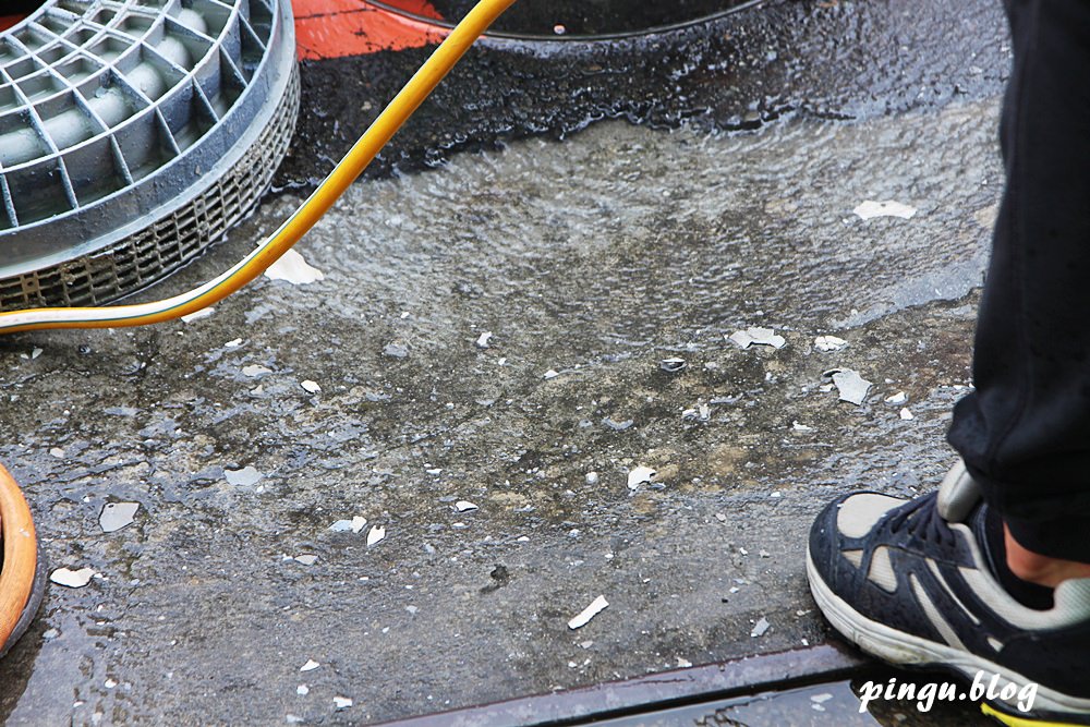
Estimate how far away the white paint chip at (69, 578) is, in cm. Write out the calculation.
Endpoints: (49, 577), (93, 577)
Actual size ~ 3.3 cm
Apparent size = 93 - 49 = 44 px
Focal length ~ 3850 px
Distance = focal length * actual size / apparent size = 3850 * 3.3 / 44 = 288.8 cm
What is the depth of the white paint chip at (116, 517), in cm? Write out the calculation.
Endpoints: (99, 517), (135, 517)
Actual size ~ 2.8 cm
Apparent size = 135 - 99 = 36 px
Distance = focal length * actual size / apparent size = 3850 * 2.8 / 36 = 299.4 cm
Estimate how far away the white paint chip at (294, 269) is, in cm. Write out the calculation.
Endpoints: (263, 274), (323, 274)
Actual size ~ 5.0 cm
Apparent size = 323 - 263 = 60 px
Distance = focal length * actual size / apparent size = 3850 * 5.0 / 60 = 320.8 cm
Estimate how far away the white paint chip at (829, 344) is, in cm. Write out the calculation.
Endpoints: (814, 344), (848, 342)
Actual size ~ 2.7 cm
Apparent size = sqrt((848 - 814)**2 + (344 - 342)**2) = 34 px
Distance = focal length * actual size / apparent size = 3850 * 2.7 / 34 = 305.7 cm
